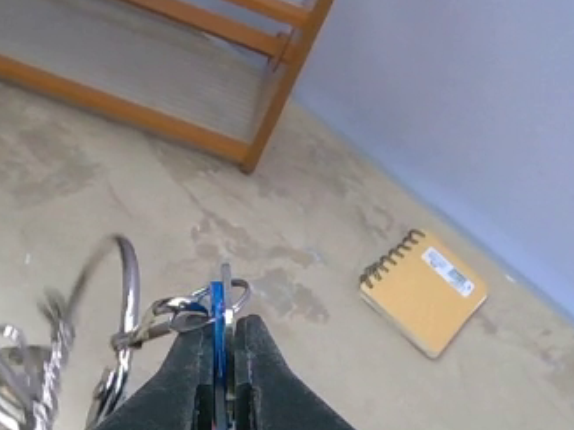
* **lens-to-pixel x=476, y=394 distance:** 0.539 m
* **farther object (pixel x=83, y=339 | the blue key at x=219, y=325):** Pixel x=83, y=339
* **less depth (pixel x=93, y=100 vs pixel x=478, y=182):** Pixel x=93, y=100
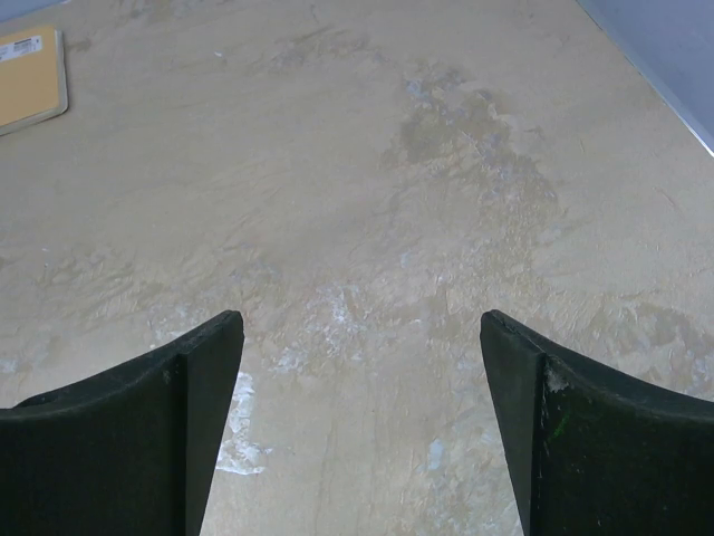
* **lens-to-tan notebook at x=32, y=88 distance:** 0.364 m
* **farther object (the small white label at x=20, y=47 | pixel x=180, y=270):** The small white label at x=20, y=47
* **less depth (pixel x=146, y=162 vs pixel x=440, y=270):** Pixel x=440, y=270
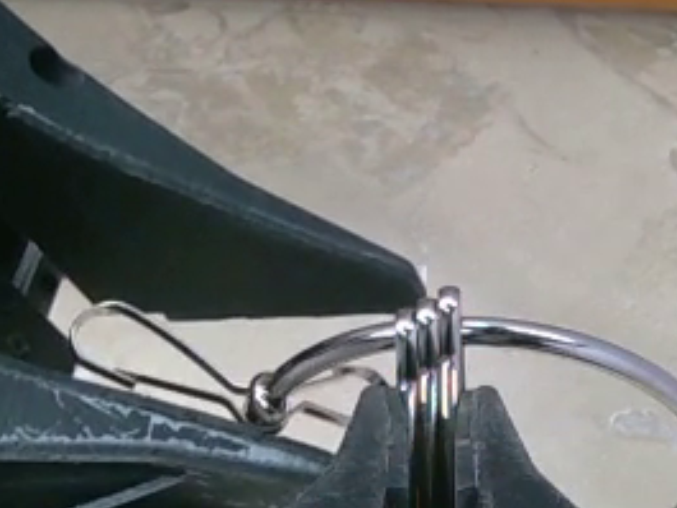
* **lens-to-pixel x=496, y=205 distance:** 0.461 m
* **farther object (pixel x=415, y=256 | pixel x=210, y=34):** Pixel x=210, y=34
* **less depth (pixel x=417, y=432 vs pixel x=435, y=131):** Pixel x=417, y=432
